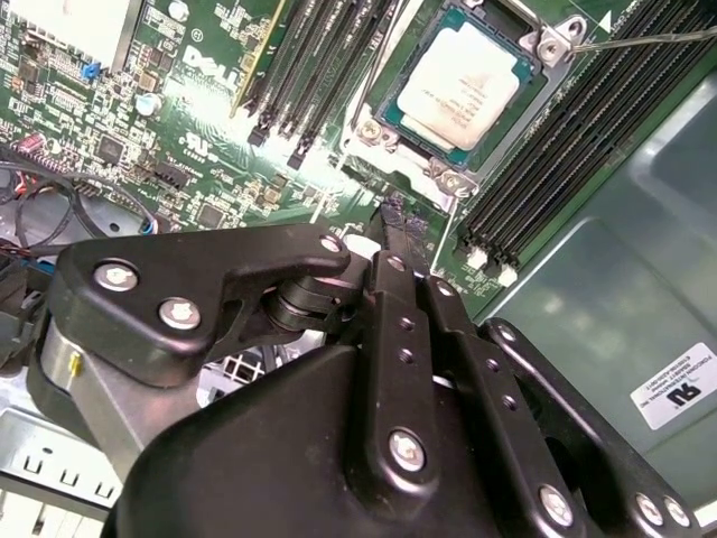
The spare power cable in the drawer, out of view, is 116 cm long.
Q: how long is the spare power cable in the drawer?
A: The spare power cable is 116 cm long.
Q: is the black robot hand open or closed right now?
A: The hand is closed, with its thumb and fingers brought together at the tips.
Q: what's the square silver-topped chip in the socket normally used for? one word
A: Computing
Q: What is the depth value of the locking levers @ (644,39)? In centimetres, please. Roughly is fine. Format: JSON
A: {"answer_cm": 15}
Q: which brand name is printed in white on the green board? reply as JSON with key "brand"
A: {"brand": "DELL"}
